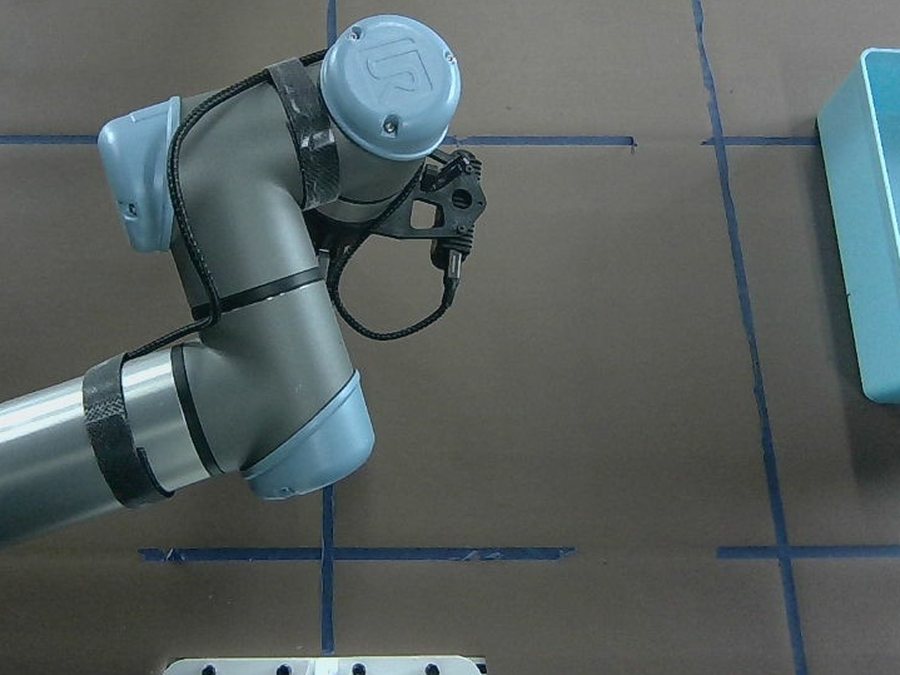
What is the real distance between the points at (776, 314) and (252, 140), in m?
0.606
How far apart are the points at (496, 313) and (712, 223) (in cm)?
23.8
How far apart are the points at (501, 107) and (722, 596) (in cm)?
50.2
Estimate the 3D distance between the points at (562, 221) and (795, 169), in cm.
25.0
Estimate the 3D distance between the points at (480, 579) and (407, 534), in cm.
7.2
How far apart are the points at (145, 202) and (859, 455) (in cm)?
69.6
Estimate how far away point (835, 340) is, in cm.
82.7
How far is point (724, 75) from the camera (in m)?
0.932
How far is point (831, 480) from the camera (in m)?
0.788
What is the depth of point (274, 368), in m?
0.450
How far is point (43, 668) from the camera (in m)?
0.724
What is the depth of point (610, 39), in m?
0.944
